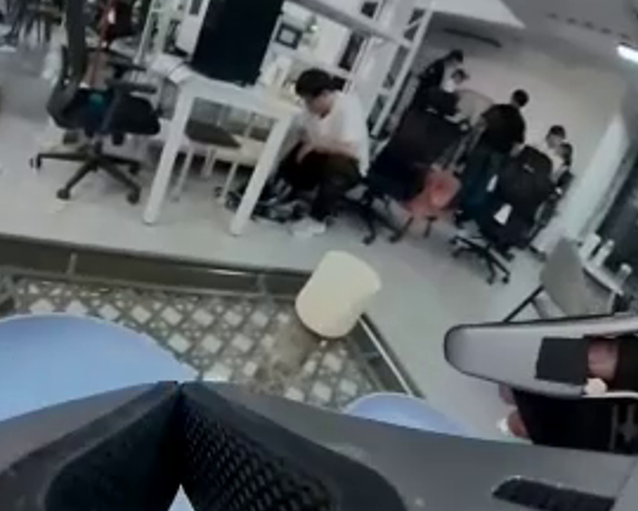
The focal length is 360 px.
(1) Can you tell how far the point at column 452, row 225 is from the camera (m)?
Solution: approx. 4.243 m
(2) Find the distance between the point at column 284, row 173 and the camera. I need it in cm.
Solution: approx. 249.0 cm
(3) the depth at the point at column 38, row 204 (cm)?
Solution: approx. 126.8 cm
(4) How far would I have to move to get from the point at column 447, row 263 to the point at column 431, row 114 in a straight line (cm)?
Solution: approx. 119.1 cm
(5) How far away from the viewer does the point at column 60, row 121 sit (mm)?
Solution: approx. 1282 mm
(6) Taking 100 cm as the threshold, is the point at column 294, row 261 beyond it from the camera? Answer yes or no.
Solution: yes
